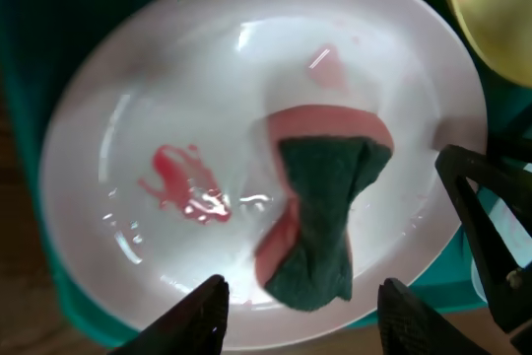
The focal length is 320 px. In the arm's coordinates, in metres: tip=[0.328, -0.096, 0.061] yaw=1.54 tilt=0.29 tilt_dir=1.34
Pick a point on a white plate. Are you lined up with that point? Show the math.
White plate: pixel (117, 129)
Going straight down, the gripper lands at: (264, 184)
Error right in the picture ≈ -0.053 m
Error up in the picture ≈ 0.033 m
Picture right, in the arm's axes = (cos(yaw), sin(yaw)) = (cos(1.54), sin(1.54)) = (0.031, 1.000)
Picture up, in the arm's axes = (-sin(yaw), cos(yaw)) = (-1.000, 0.031)
Move = error right · picture right + error up · picture up = -0.053 · (0.031, 1.000) + 0.033 · (-1.000, 0.031) = (-0.035, -0.052) m
New position = tip + move = (0.328, -0.096) + (-0.035, -0.052) = (0.293, -0.148) m
Length of the move = √((-0.035)² + (-0.052)²) = 0.063 m
Lined up (within 0.02 m)? 0.063 ≥ 0.02, so no
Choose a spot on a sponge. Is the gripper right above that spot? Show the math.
Sponge: pixel (318, 222)
Going straight down, the gripper lands at: (264, 184)
Error right in the picture ≈ 0.017 m
Error up in the picture ≈ -0.002 m
Picture right, in the arm's axes = (cos(yaw), sin(yaw)) = (cos(1.54), sin(1.54)) = (0.031, 1.000)
Picture up, in the arm's axes = (-sin(yaw), cos(yaw)) = (-1.000, 0.031)
Move = error right · picture right + error up · picture up = 0.017 · (0.031, 1.000) + (-0.002) · (-1.000, 0.031) = (0.003, 0.017) m
New position = tip + move = (0.328, -0.096) + (0.003, 0.017) = (0.331, -0.079) m
Length of the move = √(0.003² + 0.017²) = 0.017 m
Lined up (within 0.02 m)? 0.017 < 0.02, so yes
